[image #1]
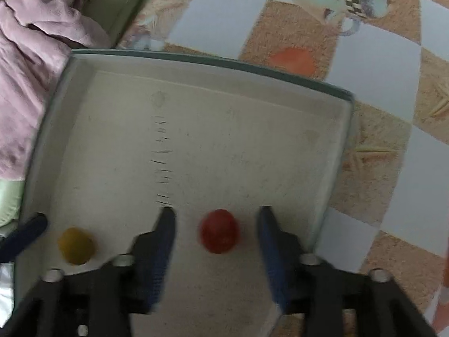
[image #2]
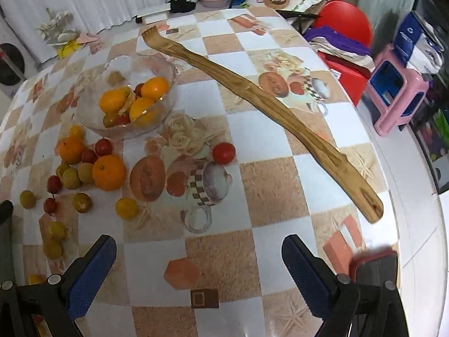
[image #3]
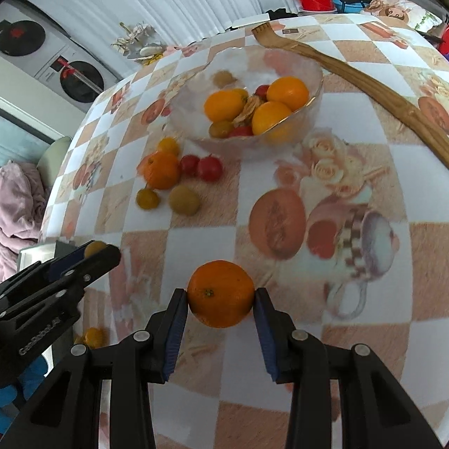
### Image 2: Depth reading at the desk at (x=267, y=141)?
It's about 0.203 m away.

